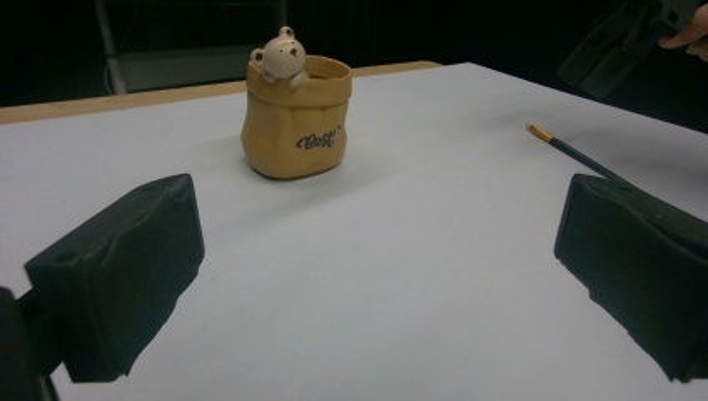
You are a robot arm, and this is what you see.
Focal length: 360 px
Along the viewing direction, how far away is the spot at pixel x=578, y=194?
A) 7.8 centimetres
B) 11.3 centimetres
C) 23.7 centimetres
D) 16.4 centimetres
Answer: A
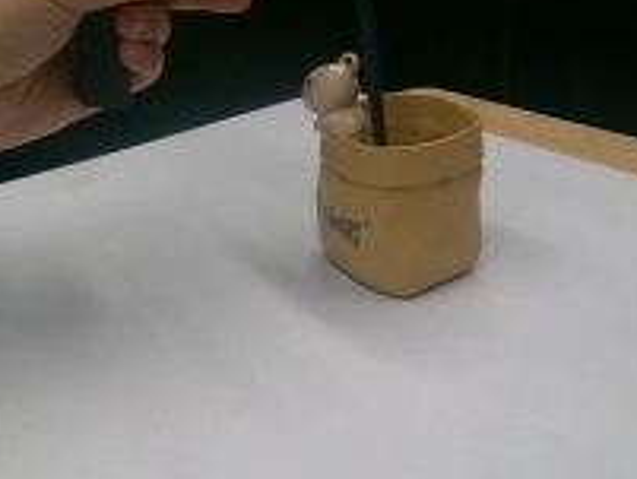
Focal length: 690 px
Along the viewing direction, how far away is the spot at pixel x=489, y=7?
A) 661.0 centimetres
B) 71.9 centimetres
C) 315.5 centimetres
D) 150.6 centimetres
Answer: D
